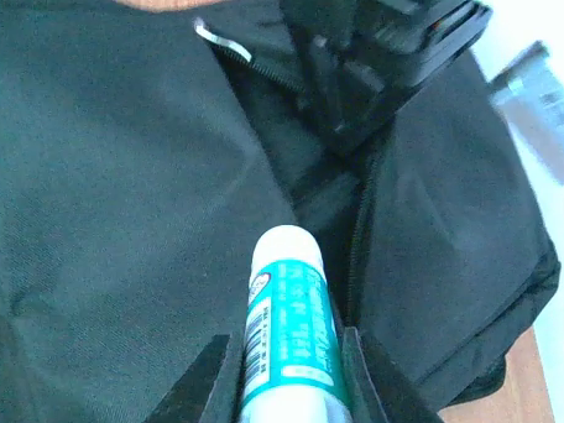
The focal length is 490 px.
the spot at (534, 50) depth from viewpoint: 14 centimeters.
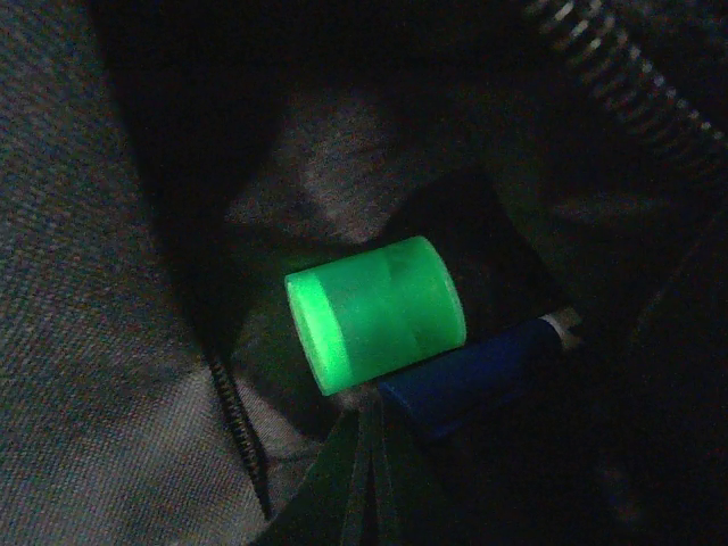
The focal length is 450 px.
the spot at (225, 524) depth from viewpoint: 10 centimeters.
